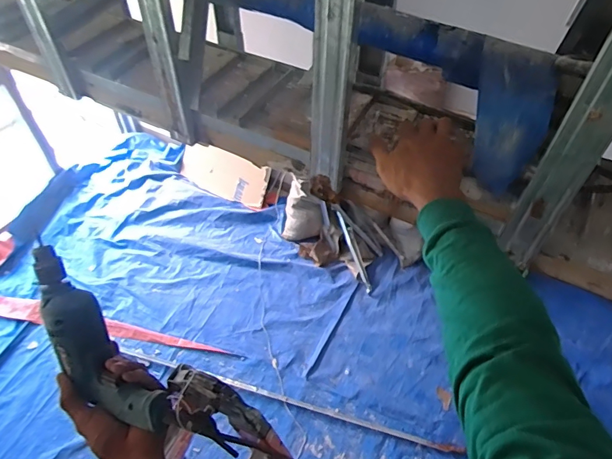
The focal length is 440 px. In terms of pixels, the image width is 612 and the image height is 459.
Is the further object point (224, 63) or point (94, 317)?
point (224, 63)

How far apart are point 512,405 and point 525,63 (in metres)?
0.438

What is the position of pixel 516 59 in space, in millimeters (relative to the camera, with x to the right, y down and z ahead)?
(271, -220, 562)

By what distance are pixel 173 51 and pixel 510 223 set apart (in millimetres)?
567

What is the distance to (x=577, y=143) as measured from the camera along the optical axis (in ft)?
1.538

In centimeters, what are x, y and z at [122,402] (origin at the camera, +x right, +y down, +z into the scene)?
(-21.9, 20.8, 52.3)

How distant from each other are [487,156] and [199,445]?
2567mm

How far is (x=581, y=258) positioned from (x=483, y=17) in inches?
14.79

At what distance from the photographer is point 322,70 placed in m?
0.569

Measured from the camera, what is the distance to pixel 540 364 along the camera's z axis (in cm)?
34.1

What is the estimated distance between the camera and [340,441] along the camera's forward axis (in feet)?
8.504

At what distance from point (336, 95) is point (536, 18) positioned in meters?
0.305

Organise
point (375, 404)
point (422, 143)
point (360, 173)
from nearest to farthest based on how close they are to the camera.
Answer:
point (422, 143) < point (360, 173) < point (375, 404)

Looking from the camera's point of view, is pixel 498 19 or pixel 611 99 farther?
pixel 498 19

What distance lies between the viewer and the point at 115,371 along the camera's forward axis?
528mm

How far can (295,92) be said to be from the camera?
0.824 meters

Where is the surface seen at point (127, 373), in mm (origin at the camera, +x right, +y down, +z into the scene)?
(-217, 176, 532)

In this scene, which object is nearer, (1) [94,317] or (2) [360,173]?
(1) [94,317]

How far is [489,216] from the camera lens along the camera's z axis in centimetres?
61.9

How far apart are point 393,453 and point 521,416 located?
254.7cm

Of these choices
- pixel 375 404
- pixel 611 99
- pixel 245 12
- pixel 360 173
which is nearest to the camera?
pixel 611 99

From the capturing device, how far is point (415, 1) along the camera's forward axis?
67.0 cm

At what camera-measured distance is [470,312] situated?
419 millimetres
